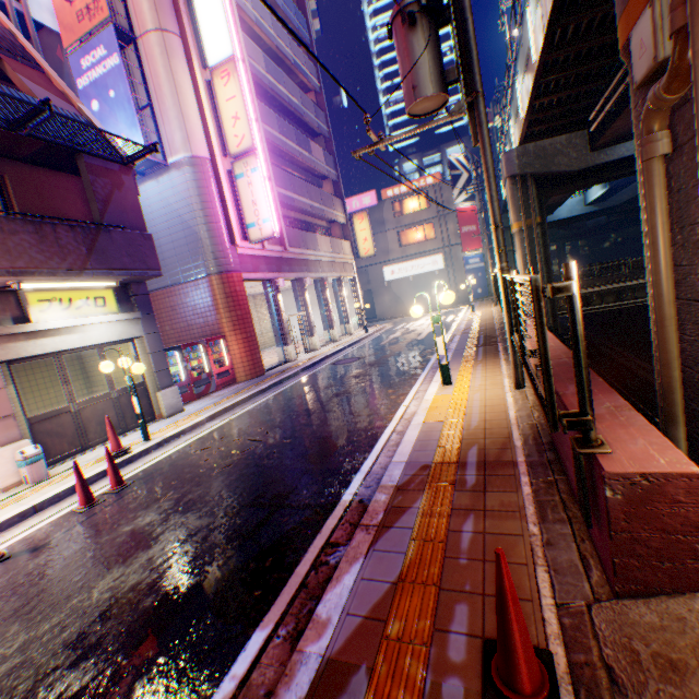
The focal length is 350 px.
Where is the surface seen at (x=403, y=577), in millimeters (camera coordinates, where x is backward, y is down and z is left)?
(-2943, 1918, -455)

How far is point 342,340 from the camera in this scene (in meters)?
23.2

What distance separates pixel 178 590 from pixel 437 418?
445 cm

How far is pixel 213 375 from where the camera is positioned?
1349 centimetres

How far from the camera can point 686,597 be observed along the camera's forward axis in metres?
2.12

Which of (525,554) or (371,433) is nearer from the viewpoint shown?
(525,554)

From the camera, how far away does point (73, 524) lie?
557 cm

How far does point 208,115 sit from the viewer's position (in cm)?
1382

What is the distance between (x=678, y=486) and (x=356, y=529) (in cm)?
273

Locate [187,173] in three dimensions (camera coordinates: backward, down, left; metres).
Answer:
(-13.58, -6.85, 6.30)

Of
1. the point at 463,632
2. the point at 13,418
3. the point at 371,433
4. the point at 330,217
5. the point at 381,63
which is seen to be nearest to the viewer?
the point at 463,632

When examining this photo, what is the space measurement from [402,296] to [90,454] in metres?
31.8

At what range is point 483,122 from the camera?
6.18 m

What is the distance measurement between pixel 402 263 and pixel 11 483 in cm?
3340

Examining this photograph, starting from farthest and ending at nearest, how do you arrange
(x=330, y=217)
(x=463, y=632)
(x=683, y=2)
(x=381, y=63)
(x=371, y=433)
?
(x=381, y=63), (x=330, y=217), (x=371, y=433), (x=683, y=2), (x=463, y=632)

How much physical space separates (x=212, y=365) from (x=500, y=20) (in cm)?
2864

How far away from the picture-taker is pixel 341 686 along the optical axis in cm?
221

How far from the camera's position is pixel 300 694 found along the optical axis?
222 centimetres

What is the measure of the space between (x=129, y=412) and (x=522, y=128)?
2178cm

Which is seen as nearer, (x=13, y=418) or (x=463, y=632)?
(x=463, y=632)

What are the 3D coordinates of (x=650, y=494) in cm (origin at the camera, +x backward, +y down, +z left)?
(-212, 88, -182)

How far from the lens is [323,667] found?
2350 millimetres

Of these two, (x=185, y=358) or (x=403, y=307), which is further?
(x=403, y=307)
